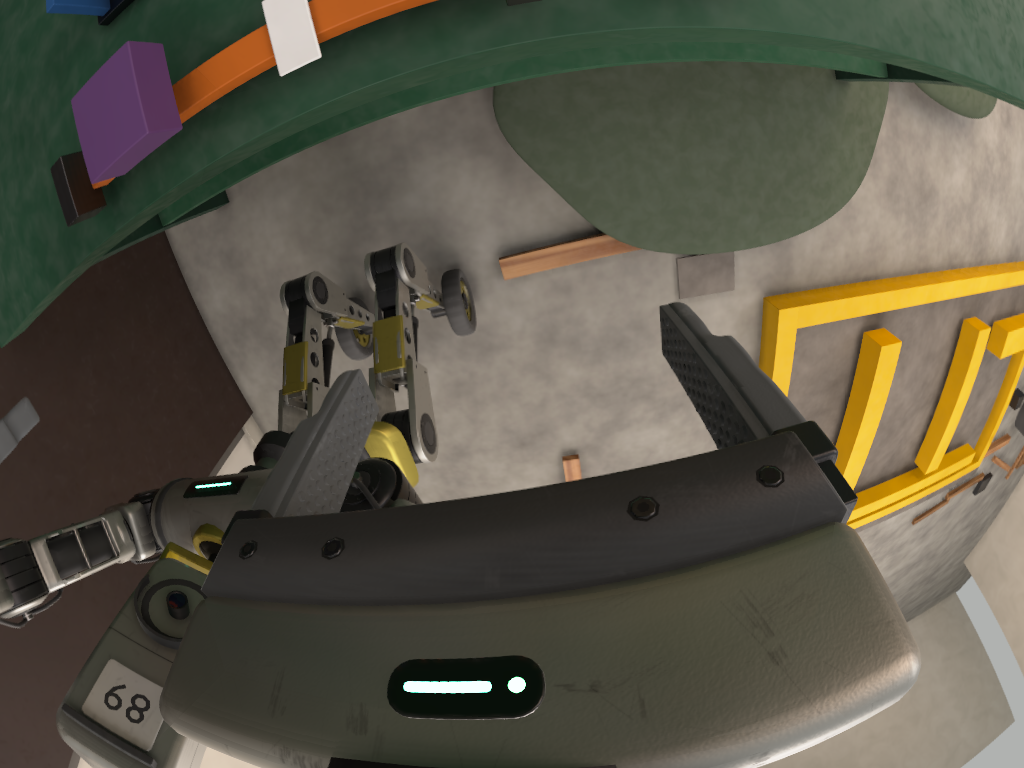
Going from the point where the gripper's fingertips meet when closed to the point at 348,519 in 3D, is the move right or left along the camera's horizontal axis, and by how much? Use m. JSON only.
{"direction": "left", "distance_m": 0.028}

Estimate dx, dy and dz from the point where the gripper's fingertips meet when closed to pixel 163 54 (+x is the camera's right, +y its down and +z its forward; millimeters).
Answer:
(-286, -262, 34)

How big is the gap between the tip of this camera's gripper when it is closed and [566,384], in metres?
1.433

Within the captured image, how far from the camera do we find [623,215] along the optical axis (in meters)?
1.136

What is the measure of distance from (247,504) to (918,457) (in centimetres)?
320.4

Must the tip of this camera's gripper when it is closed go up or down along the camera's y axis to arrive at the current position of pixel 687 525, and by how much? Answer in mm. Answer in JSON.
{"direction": "down", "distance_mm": 28}

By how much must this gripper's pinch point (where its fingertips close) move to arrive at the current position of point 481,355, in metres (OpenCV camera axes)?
(-0.108, -0.093, 1.352)

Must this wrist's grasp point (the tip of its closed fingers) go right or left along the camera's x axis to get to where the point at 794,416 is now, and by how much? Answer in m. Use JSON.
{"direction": "right", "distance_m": 0.063}

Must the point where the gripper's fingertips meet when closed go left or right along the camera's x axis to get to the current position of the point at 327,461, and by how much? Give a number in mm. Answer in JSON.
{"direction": "left", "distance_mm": 55}

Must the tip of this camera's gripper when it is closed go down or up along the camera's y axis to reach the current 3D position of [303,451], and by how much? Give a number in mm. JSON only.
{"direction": "down", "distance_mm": 29}

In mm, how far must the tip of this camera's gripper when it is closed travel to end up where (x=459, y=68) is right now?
349

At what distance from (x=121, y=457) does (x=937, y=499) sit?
504.8 cm

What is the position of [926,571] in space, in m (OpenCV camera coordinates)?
(5.094, 2.304, 3.048)

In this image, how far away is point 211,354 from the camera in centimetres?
143.1

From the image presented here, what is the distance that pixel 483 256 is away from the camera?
130.9 cm

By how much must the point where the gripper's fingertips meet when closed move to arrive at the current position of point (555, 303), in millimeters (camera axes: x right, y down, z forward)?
(146, -260, 1245)

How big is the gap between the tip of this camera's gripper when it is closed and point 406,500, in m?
0.288

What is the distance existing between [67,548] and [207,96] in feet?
1.806

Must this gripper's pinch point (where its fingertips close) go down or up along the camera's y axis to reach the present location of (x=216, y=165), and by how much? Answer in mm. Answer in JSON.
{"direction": "up", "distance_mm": 228}

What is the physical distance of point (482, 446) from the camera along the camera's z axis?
1.734 metres
